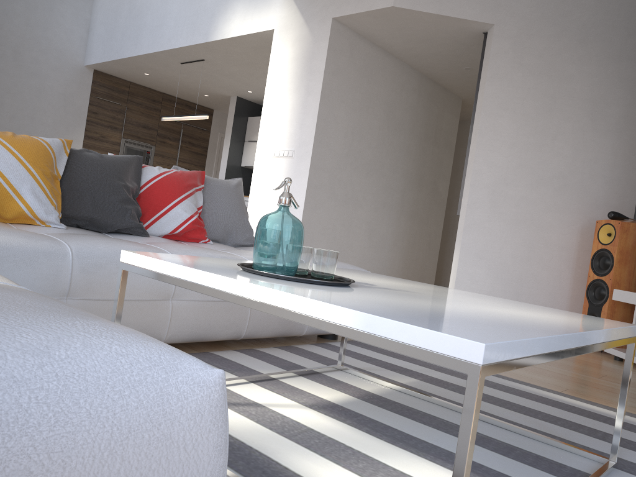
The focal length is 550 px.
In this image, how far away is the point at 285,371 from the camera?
7.20ft

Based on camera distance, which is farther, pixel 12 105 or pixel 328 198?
pixel 12 105

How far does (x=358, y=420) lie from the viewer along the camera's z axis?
1730mm

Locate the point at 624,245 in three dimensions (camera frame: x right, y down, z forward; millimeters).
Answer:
(2302, 49, 4136)

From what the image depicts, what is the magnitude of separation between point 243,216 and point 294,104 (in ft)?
7.20

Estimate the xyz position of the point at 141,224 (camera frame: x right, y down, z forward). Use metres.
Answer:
(-0.84, -0.07, 2.62)

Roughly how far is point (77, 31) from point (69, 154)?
21.1 feet

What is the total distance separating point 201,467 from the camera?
0.59 meters

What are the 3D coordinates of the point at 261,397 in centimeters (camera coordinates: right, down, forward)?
(-18, 52, 181)

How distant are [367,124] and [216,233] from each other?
2827 mm

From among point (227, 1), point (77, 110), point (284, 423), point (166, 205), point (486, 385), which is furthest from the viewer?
point (77, 110)

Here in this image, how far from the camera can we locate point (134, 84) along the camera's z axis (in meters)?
8.71

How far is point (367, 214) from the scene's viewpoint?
565cm

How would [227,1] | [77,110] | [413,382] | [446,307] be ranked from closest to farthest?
[446,307] < [413,382] < [227,1] < [77,110]

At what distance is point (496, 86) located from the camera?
4554 millimetres

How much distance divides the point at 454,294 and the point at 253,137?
23.6 ft

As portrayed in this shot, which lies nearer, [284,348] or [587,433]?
[587,433]

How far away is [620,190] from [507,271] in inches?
46.8

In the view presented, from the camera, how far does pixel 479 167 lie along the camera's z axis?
15.0 feet

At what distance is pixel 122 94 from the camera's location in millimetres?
8578

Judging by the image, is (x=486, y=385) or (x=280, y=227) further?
(x=486, y=385)

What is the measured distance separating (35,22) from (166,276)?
768cm

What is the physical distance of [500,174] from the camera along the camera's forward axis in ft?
15.0
